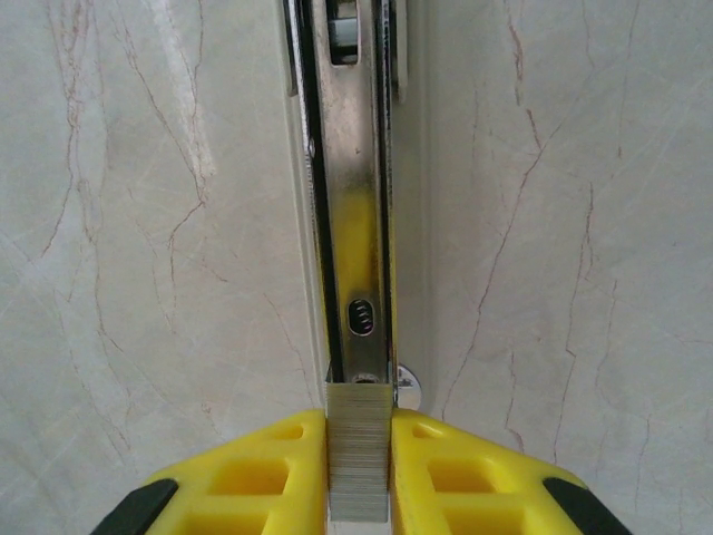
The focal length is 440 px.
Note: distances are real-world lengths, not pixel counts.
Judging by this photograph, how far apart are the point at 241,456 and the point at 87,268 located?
0.095 m

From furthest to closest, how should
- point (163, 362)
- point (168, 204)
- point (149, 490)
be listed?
1. point (163, 362)
2. point (168, 204)
3. point (149, 490)

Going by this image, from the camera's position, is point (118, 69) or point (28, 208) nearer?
point (118, 69)

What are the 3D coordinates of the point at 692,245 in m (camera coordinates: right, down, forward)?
(0.085, -0.006, 0.108)

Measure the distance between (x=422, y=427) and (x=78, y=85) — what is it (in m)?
0.114

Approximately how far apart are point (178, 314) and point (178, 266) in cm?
1.8

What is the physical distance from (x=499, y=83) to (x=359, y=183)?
0.144 ft

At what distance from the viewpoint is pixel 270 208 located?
0.384 ft

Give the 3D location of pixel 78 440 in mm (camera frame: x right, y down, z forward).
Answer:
(-110, 69, 174)

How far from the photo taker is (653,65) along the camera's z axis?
3.59 inches

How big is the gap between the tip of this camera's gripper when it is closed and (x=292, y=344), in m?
0.051

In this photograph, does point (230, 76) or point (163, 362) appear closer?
point (230, 76)

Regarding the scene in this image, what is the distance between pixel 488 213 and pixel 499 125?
0.85 inches

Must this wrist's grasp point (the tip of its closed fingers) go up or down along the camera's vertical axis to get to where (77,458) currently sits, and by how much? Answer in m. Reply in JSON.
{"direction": "down", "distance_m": 0.044}

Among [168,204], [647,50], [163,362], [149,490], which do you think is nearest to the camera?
[149,490]

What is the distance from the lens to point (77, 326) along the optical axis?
0.145 meters

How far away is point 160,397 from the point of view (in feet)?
0.513

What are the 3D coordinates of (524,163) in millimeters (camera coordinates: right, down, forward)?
(41, -25, 104)

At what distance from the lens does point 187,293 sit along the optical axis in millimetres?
133

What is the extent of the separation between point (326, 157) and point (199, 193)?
0.053 metres

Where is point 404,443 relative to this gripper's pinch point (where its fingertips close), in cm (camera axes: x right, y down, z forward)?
(0.8, -0.6, -1.9)

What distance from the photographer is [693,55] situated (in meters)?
0.089

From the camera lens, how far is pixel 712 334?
119mm

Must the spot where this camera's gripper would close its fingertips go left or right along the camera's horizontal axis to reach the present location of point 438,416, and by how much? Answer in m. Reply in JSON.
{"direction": "right", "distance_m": 0.027}

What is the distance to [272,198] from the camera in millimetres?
116

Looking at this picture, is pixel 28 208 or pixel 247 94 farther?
pixel 28 208

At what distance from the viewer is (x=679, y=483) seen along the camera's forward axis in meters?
0.145
